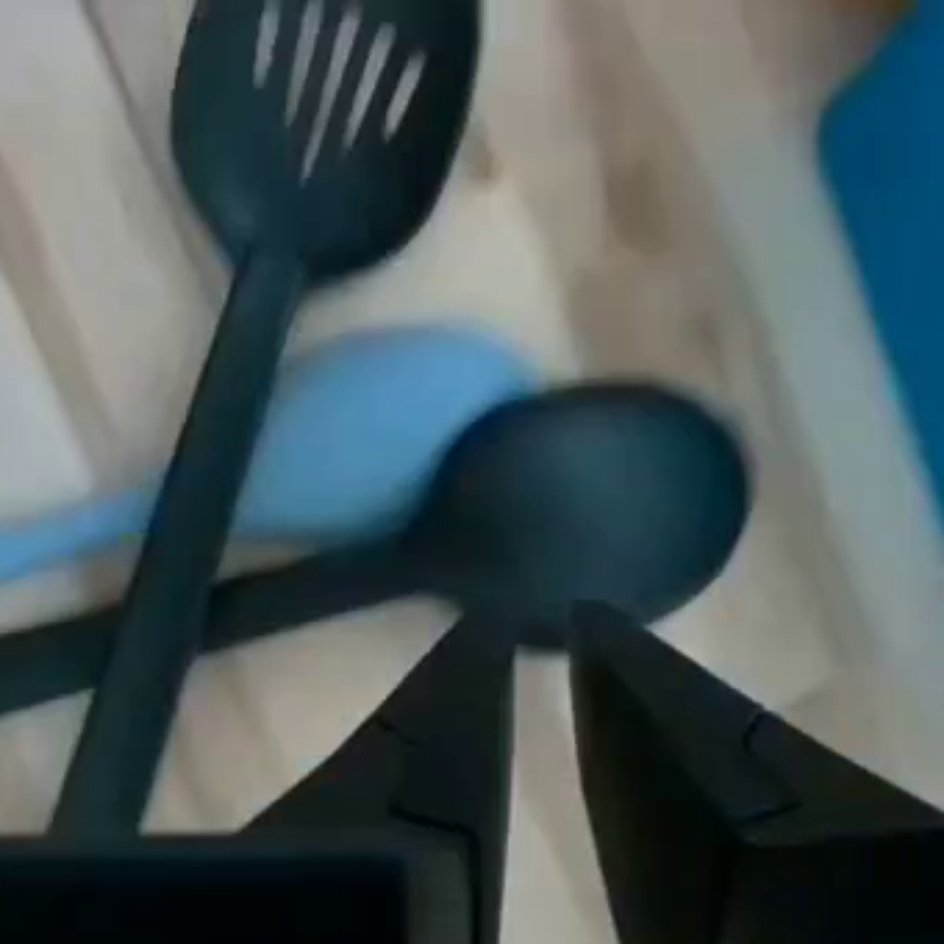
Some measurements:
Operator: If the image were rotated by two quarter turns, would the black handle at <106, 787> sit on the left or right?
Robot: right
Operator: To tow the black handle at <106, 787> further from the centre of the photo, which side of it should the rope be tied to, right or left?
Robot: left
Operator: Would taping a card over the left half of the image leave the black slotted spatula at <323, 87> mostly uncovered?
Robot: no
